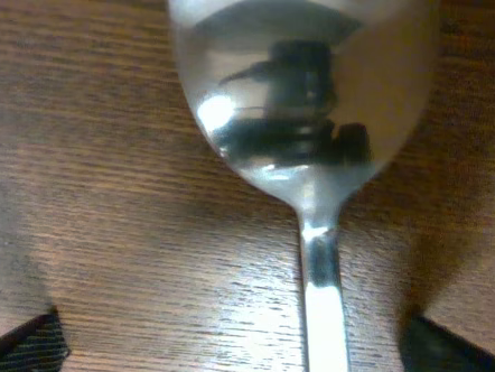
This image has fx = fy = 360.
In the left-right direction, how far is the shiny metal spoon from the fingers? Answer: right: 13 mm
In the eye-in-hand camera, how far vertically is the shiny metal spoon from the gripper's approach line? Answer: up: 65 mm
